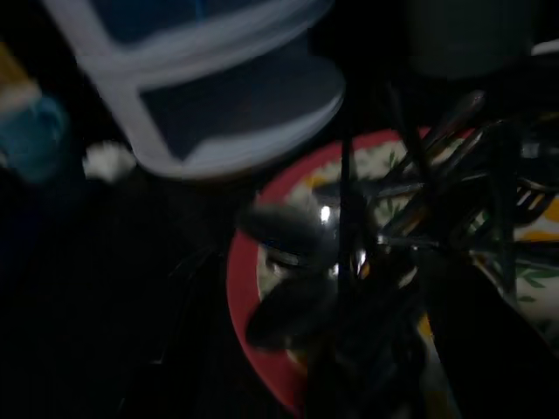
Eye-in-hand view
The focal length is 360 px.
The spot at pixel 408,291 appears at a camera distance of 15.8 centimetres.
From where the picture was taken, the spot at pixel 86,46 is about 24.1 centimetres away.
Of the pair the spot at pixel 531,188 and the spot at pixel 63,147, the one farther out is the spot at pixel 63,147.
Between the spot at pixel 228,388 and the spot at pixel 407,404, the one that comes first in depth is the spot at pixel 407,404.
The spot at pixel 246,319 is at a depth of 18.5 centimetres.
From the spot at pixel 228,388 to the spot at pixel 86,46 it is 23.7 centimetres.
